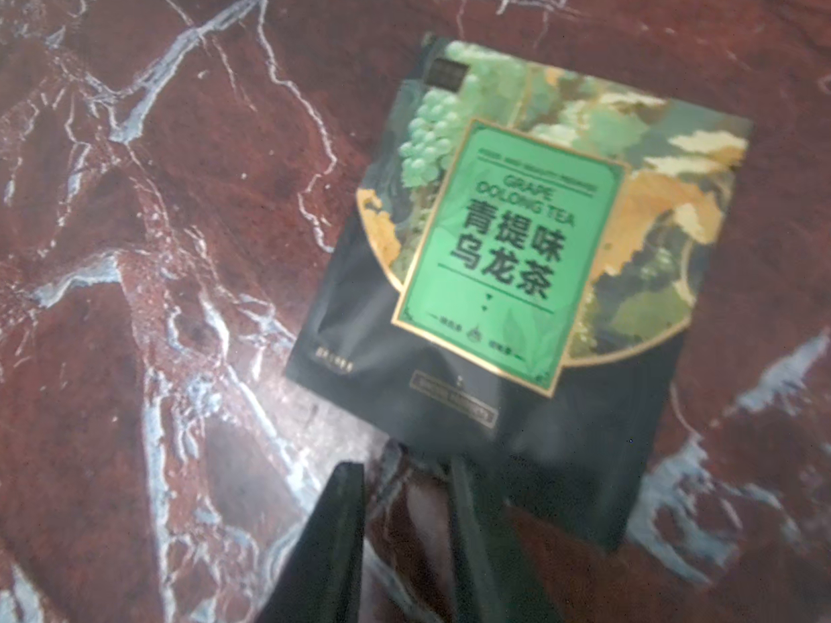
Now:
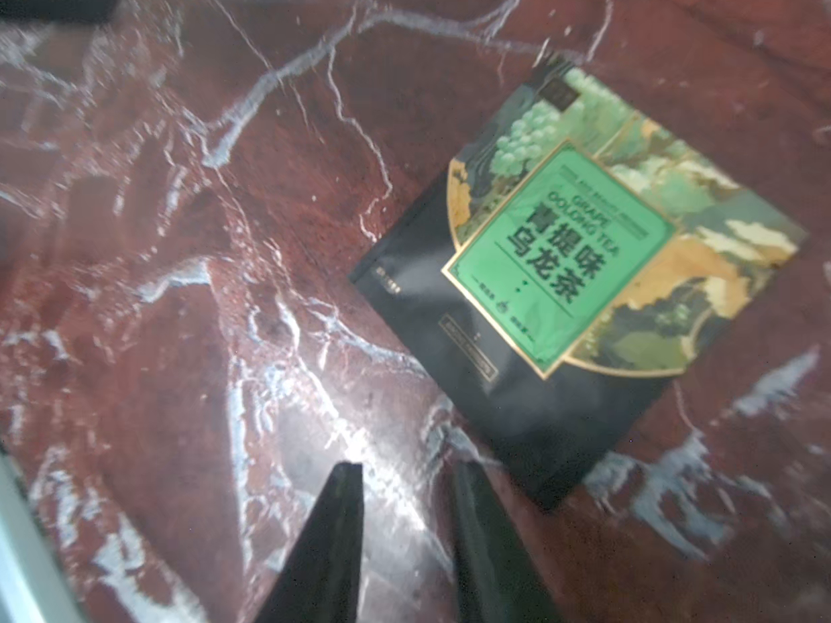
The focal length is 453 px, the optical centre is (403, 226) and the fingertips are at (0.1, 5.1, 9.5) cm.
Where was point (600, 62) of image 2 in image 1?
[574, 7]
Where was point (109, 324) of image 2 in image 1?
out of view
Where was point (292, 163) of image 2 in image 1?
[218, 136]
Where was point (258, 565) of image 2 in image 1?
[183, 620]
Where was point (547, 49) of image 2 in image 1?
out of view
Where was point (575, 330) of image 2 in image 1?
[563, 326]
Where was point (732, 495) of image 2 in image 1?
[738, 506]
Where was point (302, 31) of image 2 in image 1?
out of view
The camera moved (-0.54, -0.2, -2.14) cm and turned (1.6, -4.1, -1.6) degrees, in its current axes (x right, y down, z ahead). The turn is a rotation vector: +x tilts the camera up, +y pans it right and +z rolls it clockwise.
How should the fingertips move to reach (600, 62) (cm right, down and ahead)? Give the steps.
Match in image 1: (574, 7)
Lens distortion: small
Corrected for the turn = (574, 7) rotated by (-1.6, 4.1, 1.6) degrees = (616, 21)
Shift in y = 21 - 62 = -41 px
Pixels from centre = 21 - 226 = -205 px
Depth = (focal length * move down - pixels from centre * move ahead) / shift = (453 * (-0.2) - (-205) * (-2.14)) / (-41) = (-90.6 - 438.7) / (-41) = -529.3 / (-41) = 12.9 cm
Right of the camera ≈ 5.6 cm
Down from the camera ≈ -4.4 cm
Offset = (right, down, depth) - fingertips = (5.6, -4.4, 12.9) - (0.1, 5.1, 9.5) = (5.5, -9.5, 3.4) cm
Between the fingers? no
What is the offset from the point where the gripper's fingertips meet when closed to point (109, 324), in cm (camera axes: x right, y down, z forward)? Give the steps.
Match in image 1: out of view, so can't triangulate
Depth by eye ≈ 16.6 cm
Right of the camera ≈ -10.8 cm
Down from the camera ≈ 3.4 cm
Offset = (right, down, depth) - fingertips = (-10.8, 3.4, 16.6) - (0.1, 5.1, 9.5) = (-10.9, -1.7, 7.1) cm
Between the fingers? no
